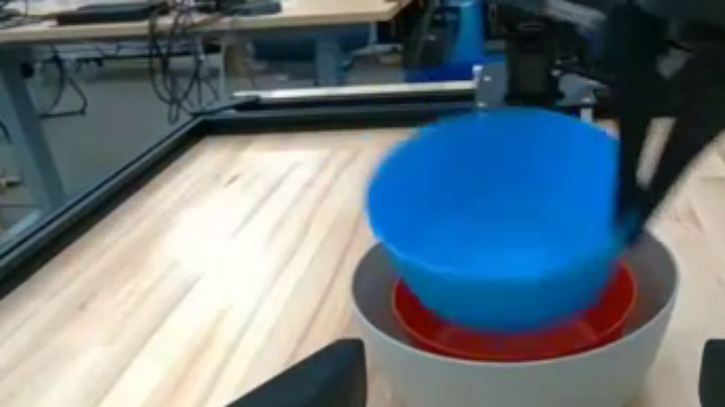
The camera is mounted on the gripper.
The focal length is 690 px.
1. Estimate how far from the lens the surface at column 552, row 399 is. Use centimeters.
27.5
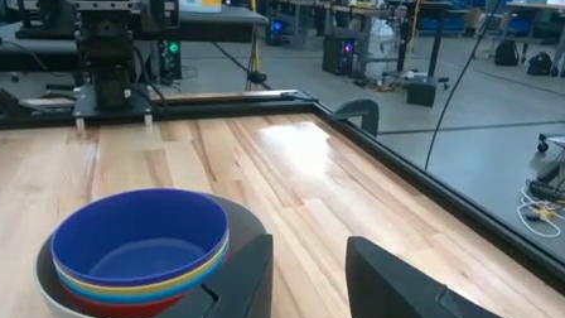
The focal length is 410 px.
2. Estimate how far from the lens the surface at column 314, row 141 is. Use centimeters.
66.2
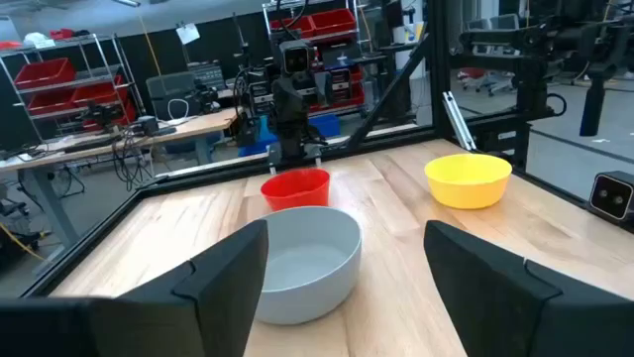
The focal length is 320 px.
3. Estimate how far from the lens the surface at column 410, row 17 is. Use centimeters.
366.9
